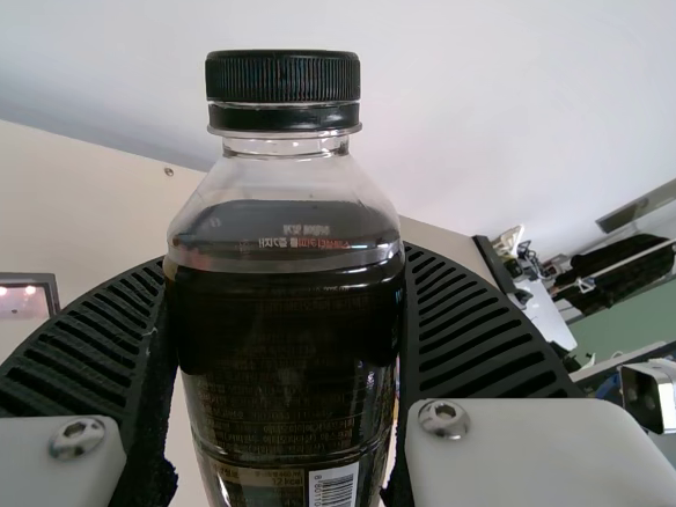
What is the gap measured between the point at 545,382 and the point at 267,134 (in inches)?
2.98

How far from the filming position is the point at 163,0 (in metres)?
0.497

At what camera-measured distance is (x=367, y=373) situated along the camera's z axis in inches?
4.21

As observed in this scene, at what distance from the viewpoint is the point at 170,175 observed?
661 mm

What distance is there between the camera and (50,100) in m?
0.550

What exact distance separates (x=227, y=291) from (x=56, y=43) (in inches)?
21.75

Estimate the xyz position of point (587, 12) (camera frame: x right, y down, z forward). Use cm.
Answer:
(39.9, -38.6, 71.9)

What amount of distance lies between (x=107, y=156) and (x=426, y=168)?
630 millimetres

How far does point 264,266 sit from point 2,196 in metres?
0.502

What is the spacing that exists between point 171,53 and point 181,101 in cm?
7.8

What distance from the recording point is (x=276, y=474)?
11.0 centimetres

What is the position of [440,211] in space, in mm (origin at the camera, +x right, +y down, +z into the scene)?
(267, -111, 1183)

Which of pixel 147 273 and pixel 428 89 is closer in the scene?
pixel 147 273

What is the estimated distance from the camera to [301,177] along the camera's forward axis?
0.345ft

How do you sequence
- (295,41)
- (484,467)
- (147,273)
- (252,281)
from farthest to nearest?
(295,41) → (147,273) → (252,281) → (484,467)

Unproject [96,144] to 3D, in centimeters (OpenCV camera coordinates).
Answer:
(-32.1, -14.6, 58.7)

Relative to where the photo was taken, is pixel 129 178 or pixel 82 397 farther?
pixel 129 178

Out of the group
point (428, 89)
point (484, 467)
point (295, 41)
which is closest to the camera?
point (484, 467)

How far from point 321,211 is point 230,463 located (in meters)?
0.066

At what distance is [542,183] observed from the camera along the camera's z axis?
1219mm

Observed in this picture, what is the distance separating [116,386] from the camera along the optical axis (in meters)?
0.081

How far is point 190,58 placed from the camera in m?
0.571
